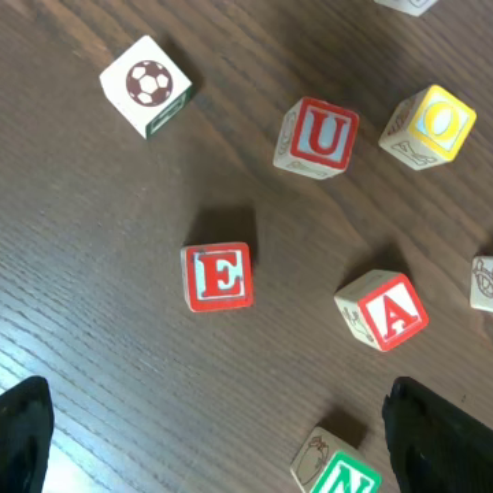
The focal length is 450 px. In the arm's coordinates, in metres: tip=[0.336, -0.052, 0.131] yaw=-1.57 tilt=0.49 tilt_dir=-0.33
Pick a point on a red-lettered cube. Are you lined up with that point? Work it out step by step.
Red-lettered cube: pixel (217, 264)
Where the gripper would land: (168, 312)
Error right in the image ≈ 0.021 m
Error up in the image ≈ 0.026 m
Image right, in the arm's axes = (cos(yaw), sin(yaw)) = (cos(-1.57), sin(-1.57)) = (0.001, -1.000)
Image up, in the arm's axes = (-sin(yaw), cos(yaw)) = (1.000, 0.001)
Move = error right × image right + error up × image up = 0.021 × (0.001, -1.000) + 0.026 × (1.000, 0.001) = (0.026, -0.021) m
Goal = tip + move = (0.336, -0.052) + (0.026, -0.021) = (0.362, -0.073) m
Length of the move = √(0.026² + (-0.021)²) = 0.033 m
Lined up (within 0.02 m)? 0.033 ≥ 0.02, so no
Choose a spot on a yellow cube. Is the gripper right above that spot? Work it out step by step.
Yellow cube: pixel (429, 125)
Where the gripper would land: (168, 312)
Error right in the image ≈ 0.128 m
Error up in the image ≈ 0.096 m
Image right, in the arm's axes = (cos(yaw), sin(yaw)) = (cos(-1.57), sin(-1.57)) = (0.001, -1.000)
Image up, in the arm's axes = (-sin(yaw), cos(yaw)) = (1.000, 0.001)
Move = error right × image right + error up × image up = 0.128 × (0.001, -1.000) + 0.096 × (1.000, 0.001) = (0.096, -0.128) m
Goal = tip + move = (0.336, -0.052) + (0.096, -0.128) = (0.432, -0.180) m
Length of the move = √(0.096² + (-0.128)²) = 0.160 m
Lined up (within 0.02 m)? 0.160 ≥ 0.02, so no
